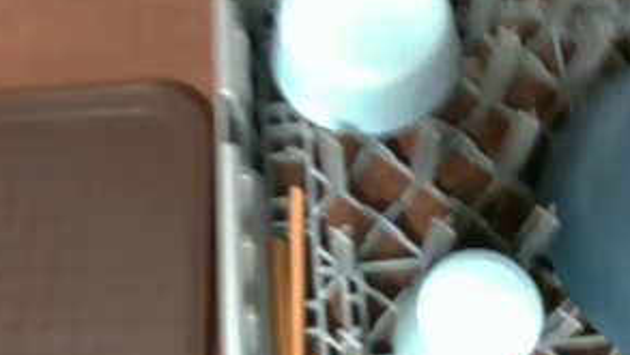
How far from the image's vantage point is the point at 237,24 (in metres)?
0.427

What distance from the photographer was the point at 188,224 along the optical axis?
46.1 centimetres

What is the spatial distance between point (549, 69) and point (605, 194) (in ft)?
0.456

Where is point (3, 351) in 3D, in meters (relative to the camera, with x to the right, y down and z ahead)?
(-0.196, 0.109, 0.440)

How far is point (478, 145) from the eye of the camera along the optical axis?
17.93 inches

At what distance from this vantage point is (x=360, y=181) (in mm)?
457

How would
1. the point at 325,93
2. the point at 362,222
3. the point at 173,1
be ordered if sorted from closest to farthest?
1. the point at 325,93
2. the point at 362,222
3. the point at 173,1

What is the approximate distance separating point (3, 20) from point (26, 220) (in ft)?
0.558

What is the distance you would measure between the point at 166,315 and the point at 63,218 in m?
0.101

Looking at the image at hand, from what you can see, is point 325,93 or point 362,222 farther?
point 362,222

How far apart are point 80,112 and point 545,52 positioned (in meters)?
0.327

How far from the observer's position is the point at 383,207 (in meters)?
0.449

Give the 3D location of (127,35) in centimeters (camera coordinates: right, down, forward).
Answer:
(-14.0, -10.7, 52.3)

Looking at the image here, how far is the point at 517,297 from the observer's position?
319 millimetres

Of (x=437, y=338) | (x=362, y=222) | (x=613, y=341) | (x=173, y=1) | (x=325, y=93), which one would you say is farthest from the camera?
(x=173, y=1)

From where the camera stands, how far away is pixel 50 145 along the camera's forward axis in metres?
0.492

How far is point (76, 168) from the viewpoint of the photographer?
48.3 centimetres

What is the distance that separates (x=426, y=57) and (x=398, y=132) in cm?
8.1

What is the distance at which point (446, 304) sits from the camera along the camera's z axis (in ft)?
1.055

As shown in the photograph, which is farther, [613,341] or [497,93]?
[497,93]

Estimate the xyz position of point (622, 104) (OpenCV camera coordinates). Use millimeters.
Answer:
(165, -39, 371)

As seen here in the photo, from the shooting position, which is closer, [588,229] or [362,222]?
[588,229]

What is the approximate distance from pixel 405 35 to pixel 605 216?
0.474ft
